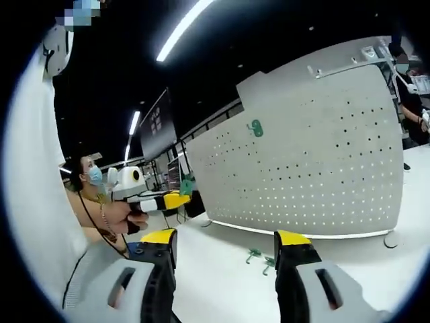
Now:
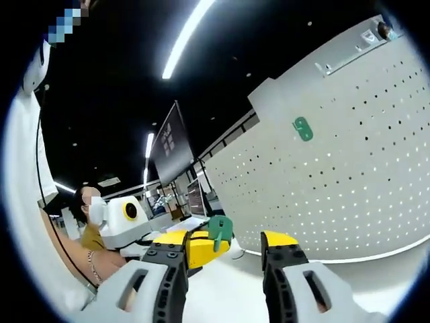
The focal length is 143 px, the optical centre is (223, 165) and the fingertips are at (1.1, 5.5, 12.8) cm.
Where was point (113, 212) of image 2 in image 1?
[125, 175]
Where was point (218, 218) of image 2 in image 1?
[185, 182]
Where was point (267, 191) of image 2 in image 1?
[238, 176]
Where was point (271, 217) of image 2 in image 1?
[238, 197]
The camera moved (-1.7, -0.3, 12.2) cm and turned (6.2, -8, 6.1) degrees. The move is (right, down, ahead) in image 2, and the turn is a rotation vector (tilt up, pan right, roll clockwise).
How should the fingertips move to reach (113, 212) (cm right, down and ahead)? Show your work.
Same point in image 1: (125, 175)
Lens distortion: too large to triangulate
Depth by eye ≈ 13.5 cm
Right of the camera ≈ -14.0 cm
Down from the camera ≈ 6.1 cm
Offset = (right, down, depth) − fingertips = (-14.0, 6.1, 13.5) − (1.1, 5.5, 12.8) = (-15.1, 0.6, 0.7) cm
Between the fingers? no
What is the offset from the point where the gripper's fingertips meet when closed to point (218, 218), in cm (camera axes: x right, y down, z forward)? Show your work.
Same point in image 1: (185, 182)
Lens distortion: too large to triangulate
Depth by eye ≈ 14.2 cm
Right of the camera ≈ -0.5 cm
Down from the camera ≈ 5.5 cm
Offset = (right, down, depth) − fingertips = (-0.5, 5.5, 14.2) − (1.1, 5.5, 12.8) = (-1.6, 0.0, 1.4) cm
Between the fingers? maybe
